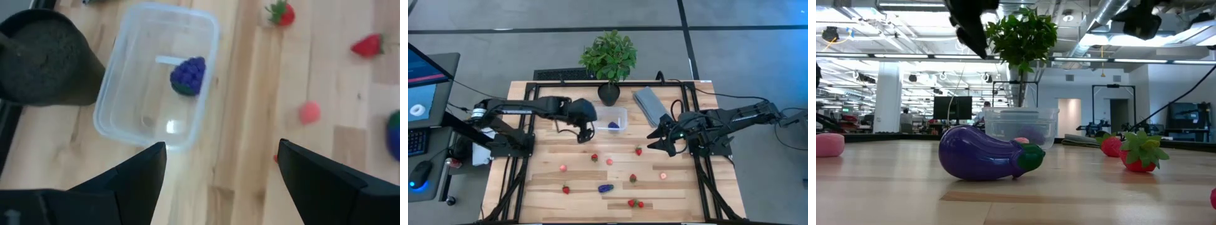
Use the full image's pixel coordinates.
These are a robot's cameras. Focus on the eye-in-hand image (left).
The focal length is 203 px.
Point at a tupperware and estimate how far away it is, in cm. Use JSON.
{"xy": [125, 94], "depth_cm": 32.3}
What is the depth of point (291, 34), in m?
0.325
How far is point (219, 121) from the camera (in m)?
0.307
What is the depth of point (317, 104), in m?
0.303
